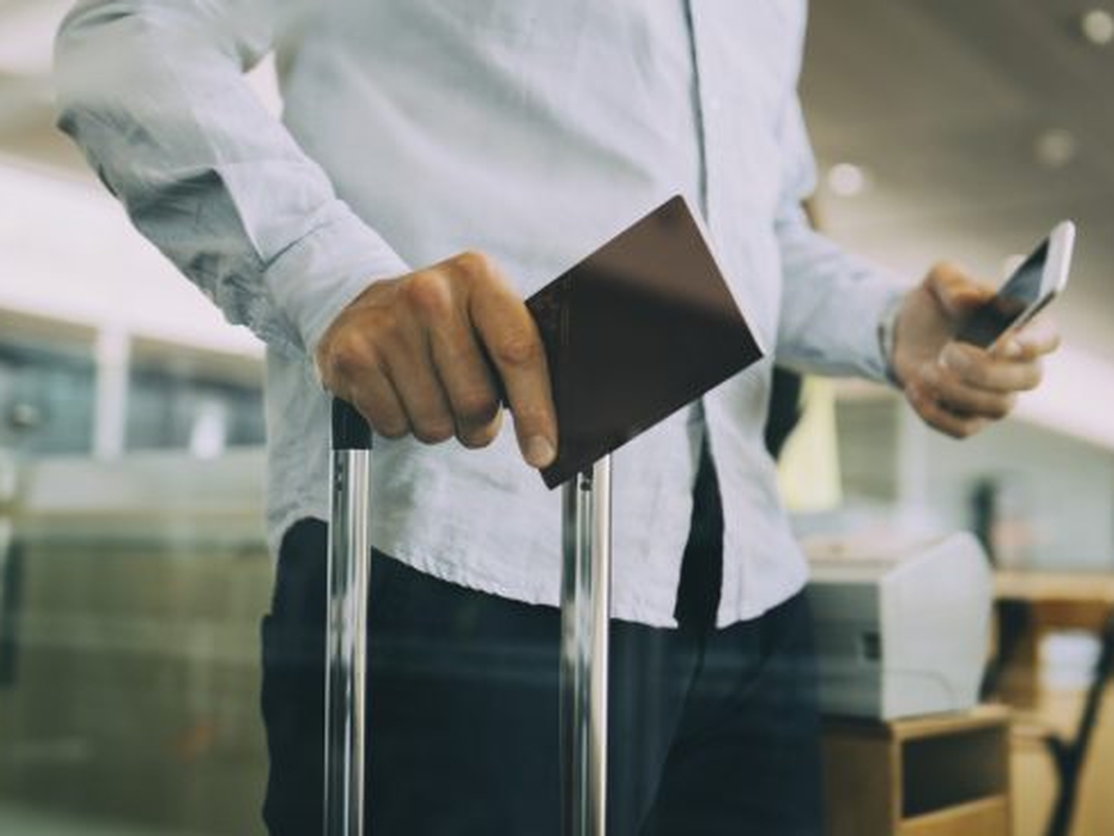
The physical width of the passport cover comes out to 9.7 cm.
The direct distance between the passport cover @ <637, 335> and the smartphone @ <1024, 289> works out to 31.9 cm.
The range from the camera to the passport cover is 102.0 cm.
